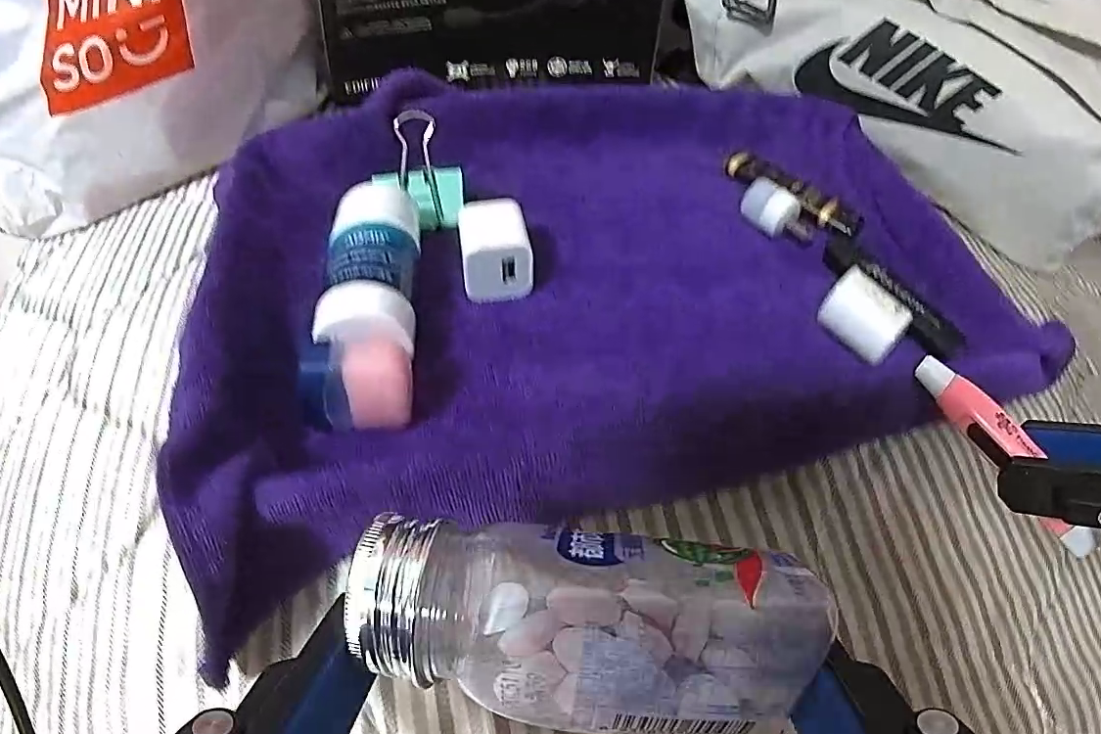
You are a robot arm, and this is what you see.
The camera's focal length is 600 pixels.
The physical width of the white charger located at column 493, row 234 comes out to 2.6 centimetres.
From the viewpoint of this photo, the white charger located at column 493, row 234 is 21.6 centimetres away.
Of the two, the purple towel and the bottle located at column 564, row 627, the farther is the purple towel.
